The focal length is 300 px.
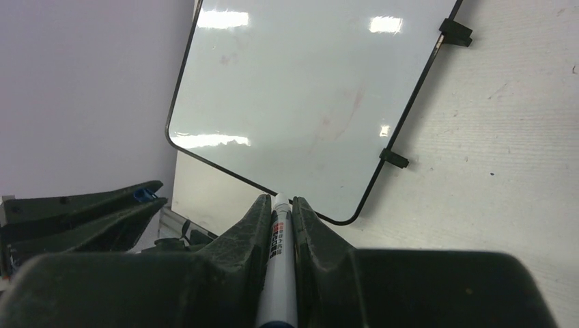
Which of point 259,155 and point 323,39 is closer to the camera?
point 323,39

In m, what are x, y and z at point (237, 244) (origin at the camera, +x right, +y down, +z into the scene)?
(-0.014, 0.022, 0.082)

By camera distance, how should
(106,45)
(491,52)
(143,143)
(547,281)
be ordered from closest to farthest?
1. (547,281)
2. (491,52)
3. (106,45)
4. (143,143)

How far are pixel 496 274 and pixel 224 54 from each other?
40.3cm

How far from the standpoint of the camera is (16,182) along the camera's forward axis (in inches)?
24.73

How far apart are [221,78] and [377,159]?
22.8cm

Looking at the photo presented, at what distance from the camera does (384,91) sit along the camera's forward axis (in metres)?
0.345

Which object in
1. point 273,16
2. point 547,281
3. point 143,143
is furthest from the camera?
point 143,143

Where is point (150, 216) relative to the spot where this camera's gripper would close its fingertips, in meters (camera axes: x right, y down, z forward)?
(-0.134, 0.035, 0.145)

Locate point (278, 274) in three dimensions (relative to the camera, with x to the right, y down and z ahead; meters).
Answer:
(-0.002, 0.031, 0.084)

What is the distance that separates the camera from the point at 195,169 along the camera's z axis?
73.8 centimetres

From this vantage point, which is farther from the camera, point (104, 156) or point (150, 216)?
point (104, 156)

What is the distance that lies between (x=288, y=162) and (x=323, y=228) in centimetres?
29.7

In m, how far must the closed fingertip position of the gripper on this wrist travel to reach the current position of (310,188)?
0.245

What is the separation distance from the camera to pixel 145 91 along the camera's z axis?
0.785 meters

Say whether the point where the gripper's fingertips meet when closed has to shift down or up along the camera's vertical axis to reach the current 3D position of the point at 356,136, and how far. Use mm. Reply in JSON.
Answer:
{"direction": "up", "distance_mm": 52}

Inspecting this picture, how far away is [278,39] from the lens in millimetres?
366

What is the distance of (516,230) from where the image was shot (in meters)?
0.288

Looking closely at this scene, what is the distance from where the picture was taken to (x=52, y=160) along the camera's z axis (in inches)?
26.23

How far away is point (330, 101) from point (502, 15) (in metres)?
0.197

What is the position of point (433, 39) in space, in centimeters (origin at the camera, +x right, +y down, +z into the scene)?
(16.1, -13.6, 32.2)

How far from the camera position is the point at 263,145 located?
1.301 ft

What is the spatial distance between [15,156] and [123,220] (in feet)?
1.812

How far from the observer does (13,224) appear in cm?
24.0

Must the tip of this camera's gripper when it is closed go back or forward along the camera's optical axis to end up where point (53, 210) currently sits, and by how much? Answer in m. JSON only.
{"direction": "forward", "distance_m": 0.109}

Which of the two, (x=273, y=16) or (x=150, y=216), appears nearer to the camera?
(x=150, y=216)

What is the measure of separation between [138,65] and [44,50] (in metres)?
0.194
